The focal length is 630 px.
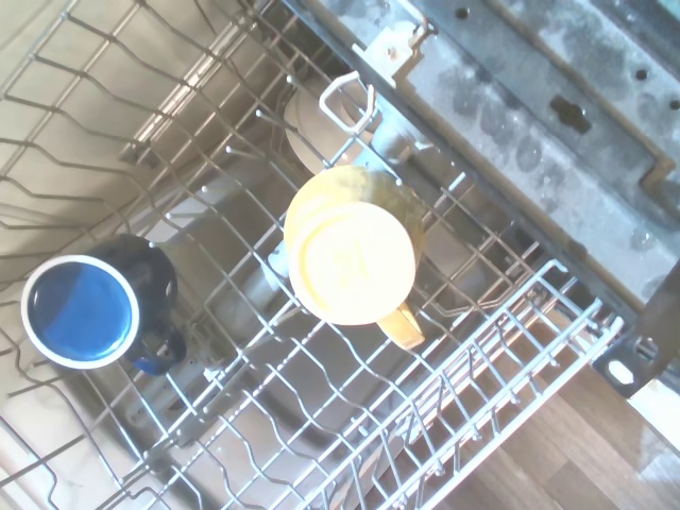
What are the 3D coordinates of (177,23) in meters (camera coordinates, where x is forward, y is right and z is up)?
(0.497, -0.132, 0.182)

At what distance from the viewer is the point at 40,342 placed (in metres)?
0.468

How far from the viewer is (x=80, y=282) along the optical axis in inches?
18.63

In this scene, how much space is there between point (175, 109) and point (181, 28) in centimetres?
8.6

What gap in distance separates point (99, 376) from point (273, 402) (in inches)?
6.51

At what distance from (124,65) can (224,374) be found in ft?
0.859

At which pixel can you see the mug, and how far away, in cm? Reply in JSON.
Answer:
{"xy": [91, 309], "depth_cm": 47.4}

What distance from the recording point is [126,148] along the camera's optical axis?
57.6cm

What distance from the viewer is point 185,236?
58.7 centimetres

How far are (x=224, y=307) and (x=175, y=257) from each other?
0.219 feet

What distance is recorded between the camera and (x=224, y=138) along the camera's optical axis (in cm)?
60.6

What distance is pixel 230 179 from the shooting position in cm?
59.2

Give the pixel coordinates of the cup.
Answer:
[350, 255]

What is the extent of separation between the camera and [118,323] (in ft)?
1.551

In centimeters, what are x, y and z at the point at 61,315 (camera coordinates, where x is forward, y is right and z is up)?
(47.4, -21.2, -4.2)

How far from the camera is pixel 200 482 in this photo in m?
0.591
